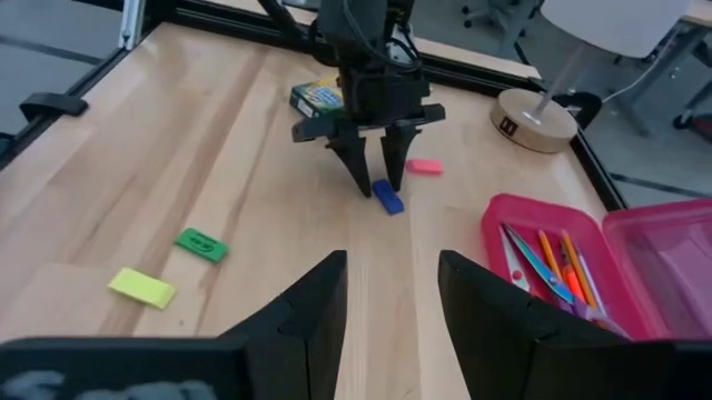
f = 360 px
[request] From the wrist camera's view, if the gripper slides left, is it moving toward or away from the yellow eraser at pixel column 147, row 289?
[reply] Toward.
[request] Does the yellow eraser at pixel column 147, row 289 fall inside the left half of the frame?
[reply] Yes.
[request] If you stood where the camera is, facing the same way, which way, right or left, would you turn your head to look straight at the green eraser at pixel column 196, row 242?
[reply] Left.
